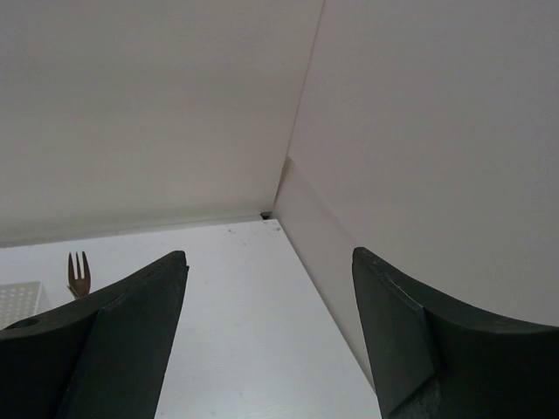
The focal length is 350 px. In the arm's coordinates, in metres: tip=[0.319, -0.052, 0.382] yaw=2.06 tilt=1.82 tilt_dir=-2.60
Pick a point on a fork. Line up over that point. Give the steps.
Fork: pixel (79, 285)
Where the gripper would land: below the picture
Error right in the picture ≈ -0.199 m
Error up in the picture ≈ 0.173 m
Picture right, in the arm's axes = (cos(yaw), sin(yaw)) = (cos(2.06), sin(2.06)) = (-0.470, 0.883)
Picture up, in the arm's axes = (-sin(yaw), cos(yaw)) = (-0.883, -0.470)
Move = error right * picture right + error up * picture up = -0.199 * (-0.470, 0.883) + 0.173 * (-0.883, -0.470) = (-0.059, -0.257) m
Target = tip + move = (0.319, -0.052) + (-0.059, -0.257) = (0.260, -0.309) m
Distance to move = sqrt((-0.059)^2 + (-0.257)^2) = 0.264 m
Lined up already (within 0.02 m)? 0.264 >= 0.02, so no
